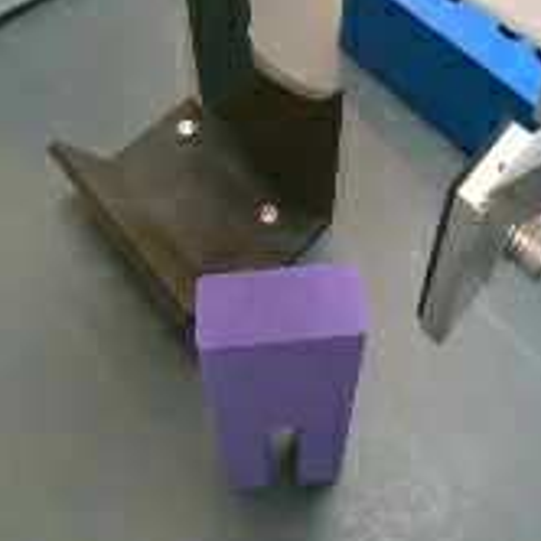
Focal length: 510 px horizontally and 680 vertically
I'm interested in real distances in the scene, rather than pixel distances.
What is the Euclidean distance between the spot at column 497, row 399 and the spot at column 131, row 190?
221 mm

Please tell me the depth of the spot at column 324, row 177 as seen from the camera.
278 mm

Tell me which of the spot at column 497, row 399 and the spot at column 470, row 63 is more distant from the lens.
the spot at column 470, row 63

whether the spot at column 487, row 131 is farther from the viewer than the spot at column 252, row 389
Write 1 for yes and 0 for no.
1

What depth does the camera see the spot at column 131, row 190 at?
307 mm

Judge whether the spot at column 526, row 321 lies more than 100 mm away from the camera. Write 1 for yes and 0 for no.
1

